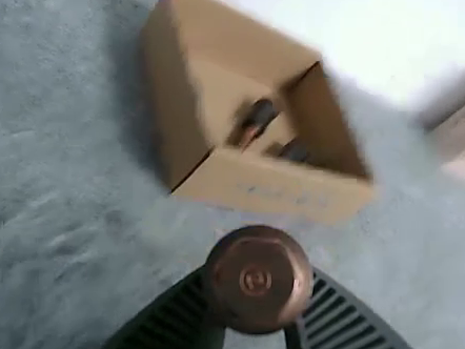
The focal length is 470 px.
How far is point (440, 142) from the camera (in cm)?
65.7
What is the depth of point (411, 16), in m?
0.530
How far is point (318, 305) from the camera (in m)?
0.106
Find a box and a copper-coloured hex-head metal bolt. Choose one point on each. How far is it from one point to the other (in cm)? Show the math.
Box: at (213, 59), depth ≈ 39.2 cm
Copper-coloured hex-head metal bolt: at (257, 279), depth ≈ 10.1 cm
Offset in the image plane ≈ 13.9 cm
Depth offset = 39.2 - 10.1 = 29.1 cm
Distance = √(offset in the image plane² + depth offset²) = √(13.9² + 29.1²) = 32.2 cm
